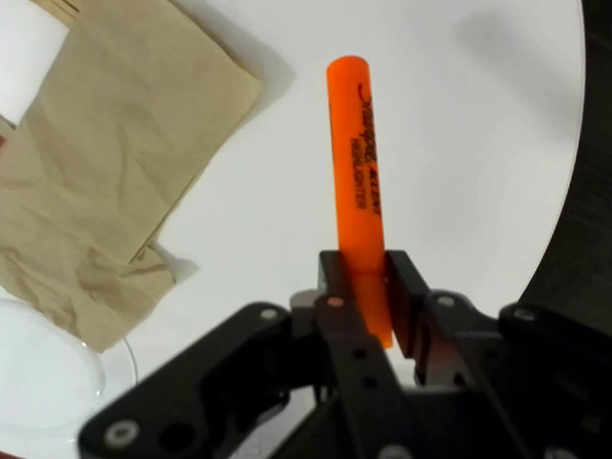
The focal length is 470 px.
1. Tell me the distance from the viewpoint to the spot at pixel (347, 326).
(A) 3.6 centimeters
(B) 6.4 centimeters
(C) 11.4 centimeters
(C)
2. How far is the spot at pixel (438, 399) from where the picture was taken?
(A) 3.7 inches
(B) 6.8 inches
(A)
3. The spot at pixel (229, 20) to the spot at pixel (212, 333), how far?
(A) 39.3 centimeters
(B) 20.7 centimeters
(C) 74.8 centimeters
(B)
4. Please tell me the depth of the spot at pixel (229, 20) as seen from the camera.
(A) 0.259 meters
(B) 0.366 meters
(A)
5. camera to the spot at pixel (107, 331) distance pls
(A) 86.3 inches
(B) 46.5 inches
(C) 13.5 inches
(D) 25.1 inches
(C)
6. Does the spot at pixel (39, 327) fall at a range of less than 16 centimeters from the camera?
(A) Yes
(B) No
(B)
